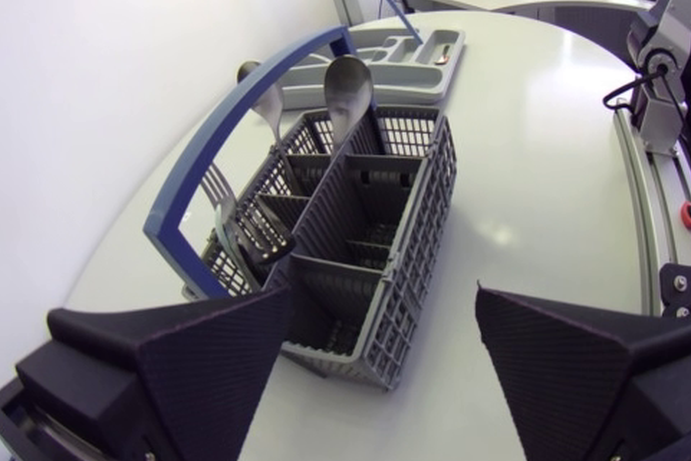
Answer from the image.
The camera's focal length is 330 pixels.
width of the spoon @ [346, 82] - 0.034 meters.
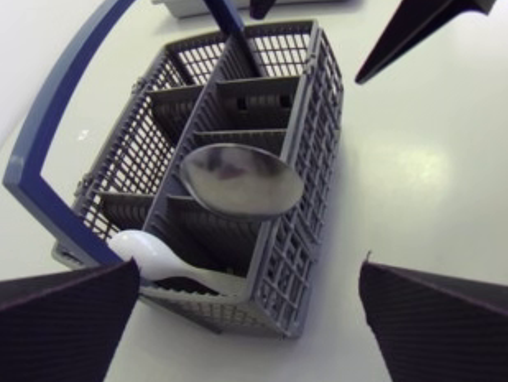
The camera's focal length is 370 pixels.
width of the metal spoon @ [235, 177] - 0.027 meters.
